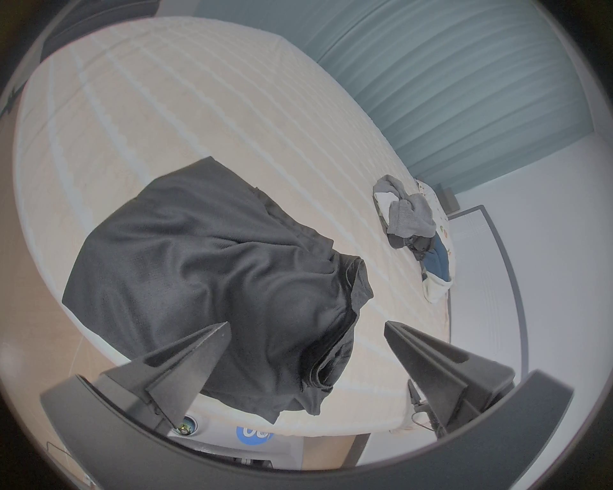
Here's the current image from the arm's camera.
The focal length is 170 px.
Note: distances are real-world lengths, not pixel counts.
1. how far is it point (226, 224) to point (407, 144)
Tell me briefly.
1625 mm or so.
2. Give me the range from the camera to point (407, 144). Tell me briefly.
Around 1154 mm.
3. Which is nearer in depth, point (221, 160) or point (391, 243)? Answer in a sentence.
The nearer one is point (221, 160).
